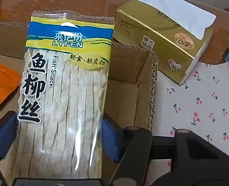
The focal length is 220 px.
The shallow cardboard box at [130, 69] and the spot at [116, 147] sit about 185 millimeters from each other.
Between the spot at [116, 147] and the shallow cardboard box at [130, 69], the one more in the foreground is the spot at [116, 147].
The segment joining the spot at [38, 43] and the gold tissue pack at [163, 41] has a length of 193 millimeters.
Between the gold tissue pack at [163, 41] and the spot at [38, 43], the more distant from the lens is the gold tissue pack at [163, 41].
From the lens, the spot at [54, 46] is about 146 millimeters away.
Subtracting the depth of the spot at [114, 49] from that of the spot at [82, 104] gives -117 millimeters.
